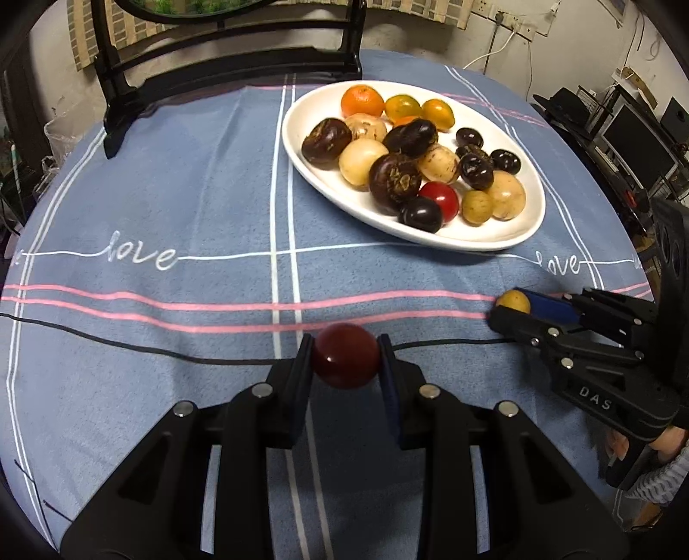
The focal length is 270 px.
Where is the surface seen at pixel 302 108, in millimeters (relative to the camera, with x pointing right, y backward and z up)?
(-40, -218, 159)

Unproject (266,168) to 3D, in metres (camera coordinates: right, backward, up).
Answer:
(-0.066, -0.205, 0.089)

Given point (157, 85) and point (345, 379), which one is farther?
point (157, 85)

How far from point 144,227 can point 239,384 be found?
14.6 cm

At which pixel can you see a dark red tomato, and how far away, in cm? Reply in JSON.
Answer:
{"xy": [346, 356], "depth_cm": 10.1}

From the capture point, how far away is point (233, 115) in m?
0.24

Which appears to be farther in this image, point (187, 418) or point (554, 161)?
point (554, 161)

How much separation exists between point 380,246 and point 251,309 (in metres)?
0.10

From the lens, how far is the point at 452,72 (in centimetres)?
37.4

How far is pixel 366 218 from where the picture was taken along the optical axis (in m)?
0.15

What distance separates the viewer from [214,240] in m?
0.17

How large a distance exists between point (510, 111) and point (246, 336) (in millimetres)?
497

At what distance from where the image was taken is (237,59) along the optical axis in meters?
0.24

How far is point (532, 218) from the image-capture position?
18.2 centimetres

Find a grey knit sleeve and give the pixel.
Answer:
[665, 478]

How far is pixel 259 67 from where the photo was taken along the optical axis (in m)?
0.26

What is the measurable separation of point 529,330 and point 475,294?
0.05 m

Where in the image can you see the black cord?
(128, 346)

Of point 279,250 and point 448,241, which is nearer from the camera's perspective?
point 448,241

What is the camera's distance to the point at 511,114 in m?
0.32
